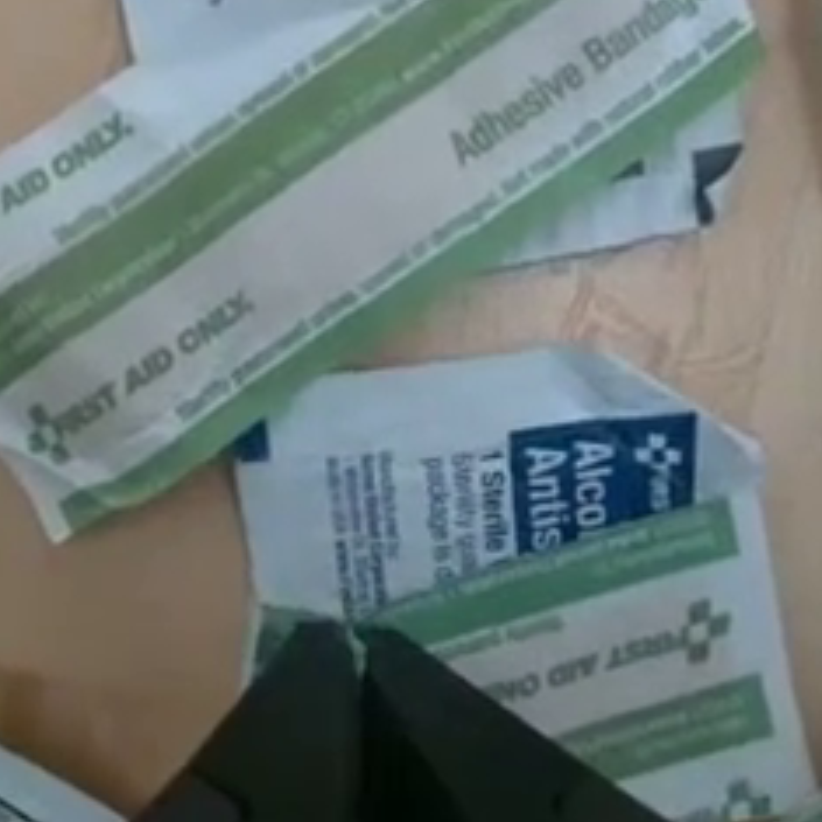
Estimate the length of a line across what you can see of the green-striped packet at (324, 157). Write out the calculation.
Actual size ≈ 3.0 cm
Edge pixels: (247, 43), (422, 301)
Apparent size = √((422 − 247)² + (301 − 43)²) = 312 px
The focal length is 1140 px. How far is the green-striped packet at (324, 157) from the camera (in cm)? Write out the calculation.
Distance from the camera = focal length × actual size ÷ apparent size = 1140 × 3.0 ÷ 312 = 11.0 cm
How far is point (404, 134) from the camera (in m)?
0.112
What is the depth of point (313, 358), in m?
0.114
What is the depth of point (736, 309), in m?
0.114
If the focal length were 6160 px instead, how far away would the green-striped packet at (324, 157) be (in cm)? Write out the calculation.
Distance from the camera = focal length × actual size ÷ apparent size = 6160 × 3.0 ÷ 312 = 59.2 cm
